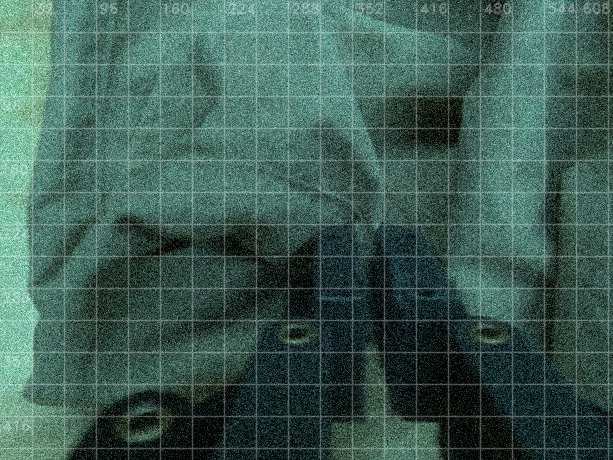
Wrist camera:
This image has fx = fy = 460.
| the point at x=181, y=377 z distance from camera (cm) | 9 |
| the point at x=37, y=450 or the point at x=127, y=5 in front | point at x=37, y=450 |
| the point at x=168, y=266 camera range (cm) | 10 |
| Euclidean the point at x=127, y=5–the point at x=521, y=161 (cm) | 10 |
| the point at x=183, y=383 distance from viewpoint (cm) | 9 |
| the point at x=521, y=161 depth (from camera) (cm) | 10 |
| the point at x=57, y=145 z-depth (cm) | 10 |
